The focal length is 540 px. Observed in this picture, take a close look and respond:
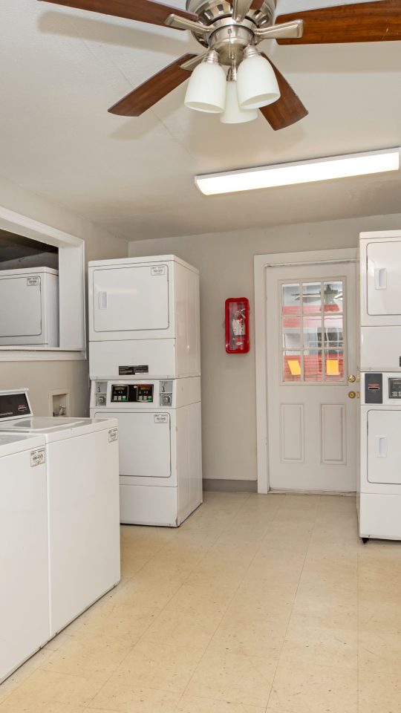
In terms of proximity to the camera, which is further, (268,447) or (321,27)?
(268,447)

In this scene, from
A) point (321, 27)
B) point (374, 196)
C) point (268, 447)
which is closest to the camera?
point (321, 27)

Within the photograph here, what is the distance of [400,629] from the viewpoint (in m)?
2.47

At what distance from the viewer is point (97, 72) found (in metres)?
2.27

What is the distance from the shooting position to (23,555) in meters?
2.20

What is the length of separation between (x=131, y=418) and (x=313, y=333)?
186cm

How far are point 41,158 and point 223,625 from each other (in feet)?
8.91

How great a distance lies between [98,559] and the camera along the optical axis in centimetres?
276

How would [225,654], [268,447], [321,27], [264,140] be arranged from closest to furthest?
[321,27]
[225,654]
[264,140]
[268,447]

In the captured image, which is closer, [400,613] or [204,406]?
[400,613]

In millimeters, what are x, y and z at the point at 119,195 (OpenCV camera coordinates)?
(-585, -1157, 3877)

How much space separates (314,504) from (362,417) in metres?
1.25

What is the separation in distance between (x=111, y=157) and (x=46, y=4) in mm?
1344

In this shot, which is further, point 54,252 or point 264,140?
point 54,252

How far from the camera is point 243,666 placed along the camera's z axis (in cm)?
219

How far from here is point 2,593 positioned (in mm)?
2064

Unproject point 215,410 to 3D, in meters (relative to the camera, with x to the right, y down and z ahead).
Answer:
(0.14, 0.50, 5.05)

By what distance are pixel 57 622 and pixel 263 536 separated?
1.74 metres

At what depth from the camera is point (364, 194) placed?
3992 mm

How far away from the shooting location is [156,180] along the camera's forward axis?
11.8ft

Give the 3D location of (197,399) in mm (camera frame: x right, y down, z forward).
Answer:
(-22, 365, 4609)

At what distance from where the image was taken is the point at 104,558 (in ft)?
9.27

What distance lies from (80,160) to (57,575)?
2.29 m
